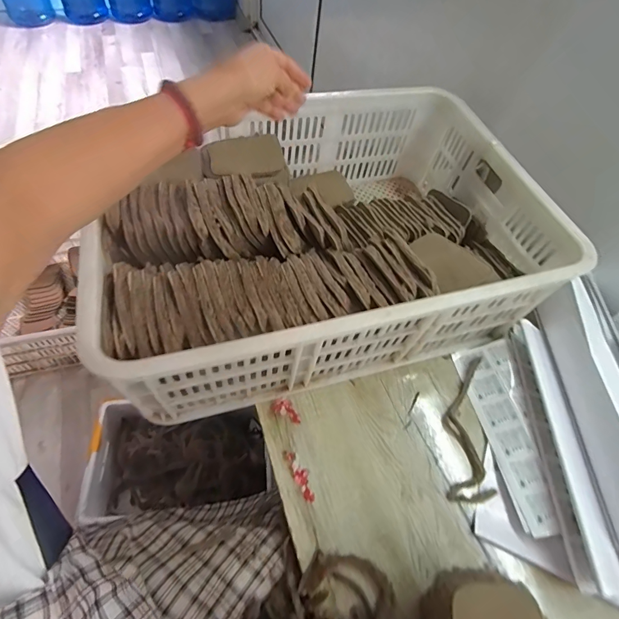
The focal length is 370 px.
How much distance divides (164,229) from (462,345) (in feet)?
1.578

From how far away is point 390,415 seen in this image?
1.796 feet

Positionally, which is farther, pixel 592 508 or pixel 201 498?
pixel 201 498

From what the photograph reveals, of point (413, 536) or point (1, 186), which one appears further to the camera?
point (413, 536)

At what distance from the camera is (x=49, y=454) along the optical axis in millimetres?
962

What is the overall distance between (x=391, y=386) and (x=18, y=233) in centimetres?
48.8

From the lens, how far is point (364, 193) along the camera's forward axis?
79.4 centimetres

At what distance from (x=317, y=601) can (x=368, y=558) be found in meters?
0.073

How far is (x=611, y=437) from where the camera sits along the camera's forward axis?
502mm

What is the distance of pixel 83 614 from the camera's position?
0.756 feet

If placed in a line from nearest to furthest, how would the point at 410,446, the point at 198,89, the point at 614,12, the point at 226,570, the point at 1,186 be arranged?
the point at 1,186, the point at 198,89, the point at 226,570, the point at 410,446, the point at 614,12

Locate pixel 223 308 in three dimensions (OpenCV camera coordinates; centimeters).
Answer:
(-9.4, -0.2, 39.9)

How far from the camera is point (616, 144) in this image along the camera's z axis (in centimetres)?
65.9

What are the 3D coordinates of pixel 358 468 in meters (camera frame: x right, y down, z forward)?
(0.065, 0.212, 0.504)

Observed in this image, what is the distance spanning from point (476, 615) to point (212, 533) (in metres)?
0.310

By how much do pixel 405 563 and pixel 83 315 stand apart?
454 millimetres

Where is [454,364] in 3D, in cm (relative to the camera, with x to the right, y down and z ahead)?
(23.0, 8.6, 59.9)

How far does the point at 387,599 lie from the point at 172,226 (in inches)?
19.38

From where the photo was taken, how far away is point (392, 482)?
49.5cm

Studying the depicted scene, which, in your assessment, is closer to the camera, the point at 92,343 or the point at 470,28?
the point at 92,343

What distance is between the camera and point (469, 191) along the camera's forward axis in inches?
26.37

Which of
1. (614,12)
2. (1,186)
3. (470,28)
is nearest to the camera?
(1,186)

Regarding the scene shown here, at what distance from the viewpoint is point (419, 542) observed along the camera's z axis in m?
0.476
